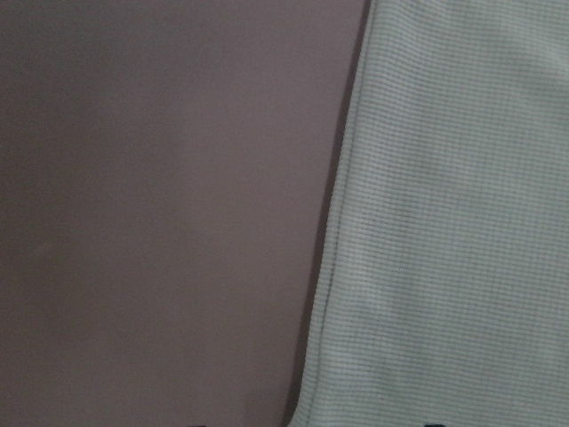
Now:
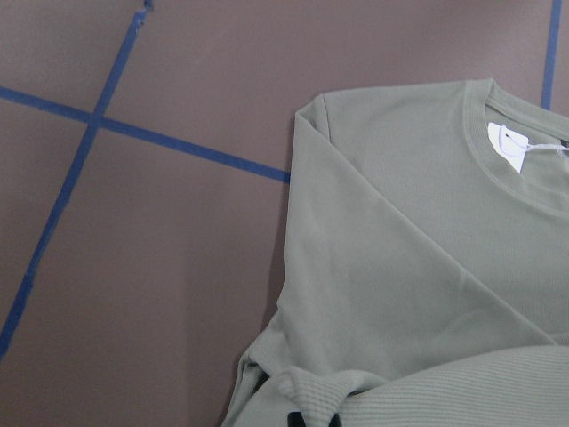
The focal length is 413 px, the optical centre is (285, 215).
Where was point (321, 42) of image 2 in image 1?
out of view
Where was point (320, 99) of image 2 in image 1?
out of view
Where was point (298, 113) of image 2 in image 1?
out of view
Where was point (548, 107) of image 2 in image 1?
out of view
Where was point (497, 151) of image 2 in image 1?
out of view
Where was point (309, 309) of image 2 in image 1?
out of view
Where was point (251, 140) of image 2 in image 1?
out of view
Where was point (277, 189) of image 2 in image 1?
out of view
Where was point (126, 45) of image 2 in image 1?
out of view
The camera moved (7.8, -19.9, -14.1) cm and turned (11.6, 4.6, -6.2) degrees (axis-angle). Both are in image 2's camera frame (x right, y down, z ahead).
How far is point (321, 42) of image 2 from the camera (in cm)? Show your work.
In image 1: out of view, so can't triangulate
Depth ≈ 39.9 cm
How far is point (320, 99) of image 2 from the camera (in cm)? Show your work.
In image 1: out of view, so can't triangulate
Depth ≈ 38.4 cm
